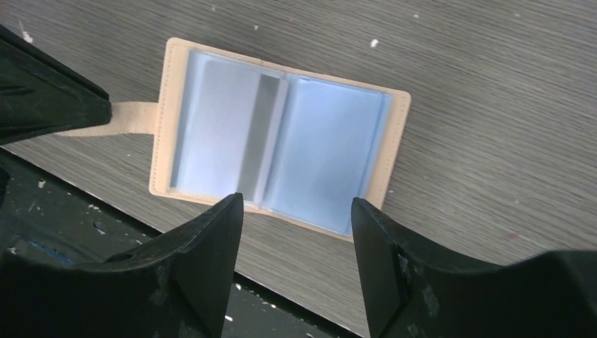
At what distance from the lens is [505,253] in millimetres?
194

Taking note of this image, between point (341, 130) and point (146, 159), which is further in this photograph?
point (146, 159)

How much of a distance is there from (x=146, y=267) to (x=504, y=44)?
21.5 cm

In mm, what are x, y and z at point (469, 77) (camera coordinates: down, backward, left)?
(-57, -185, -104)

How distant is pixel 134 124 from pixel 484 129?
0.718 feet

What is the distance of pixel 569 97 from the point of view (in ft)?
0.579

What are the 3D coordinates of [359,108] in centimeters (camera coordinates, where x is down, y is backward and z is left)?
(-4.0, -19.7, -3.8)

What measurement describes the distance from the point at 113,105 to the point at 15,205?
18.7 cm

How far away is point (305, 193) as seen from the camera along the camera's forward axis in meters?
0.208

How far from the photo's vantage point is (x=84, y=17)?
23.4 cm

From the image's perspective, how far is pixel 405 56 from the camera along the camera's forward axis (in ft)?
0.627

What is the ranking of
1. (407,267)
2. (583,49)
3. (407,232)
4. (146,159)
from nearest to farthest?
(407,267), (407,232), (583,49), (146,159)

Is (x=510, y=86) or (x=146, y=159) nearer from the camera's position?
(x=510, y=86)

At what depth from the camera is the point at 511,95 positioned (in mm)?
182

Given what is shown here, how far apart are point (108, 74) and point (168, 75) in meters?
0.073

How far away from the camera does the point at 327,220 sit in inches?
8.25

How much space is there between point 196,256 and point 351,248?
0.147 m

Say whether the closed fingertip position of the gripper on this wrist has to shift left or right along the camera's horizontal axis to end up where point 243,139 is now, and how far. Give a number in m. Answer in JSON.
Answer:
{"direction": "left", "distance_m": 0.036}

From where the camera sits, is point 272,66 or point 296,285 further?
point 296,285

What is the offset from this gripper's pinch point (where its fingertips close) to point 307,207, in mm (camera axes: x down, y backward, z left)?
(9, -60, -8)

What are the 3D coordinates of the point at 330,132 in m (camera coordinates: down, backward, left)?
(-0.025, -0.200, -0.020)

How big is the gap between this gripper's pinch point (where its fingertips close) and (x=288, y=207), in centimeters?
6.3

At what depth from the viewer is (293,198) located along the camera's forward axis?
210mm

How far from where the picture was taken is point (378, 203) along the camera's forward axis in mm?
205

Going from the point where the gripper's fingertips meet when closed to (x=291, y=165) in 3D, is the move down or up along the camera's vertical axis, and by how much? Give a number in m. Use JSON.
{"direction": "up", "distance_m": 0.020}

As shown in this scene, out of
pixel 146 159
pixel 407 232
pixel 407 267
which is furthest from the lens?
pixel 146 159

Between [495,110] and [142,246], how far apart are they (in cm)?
20.0
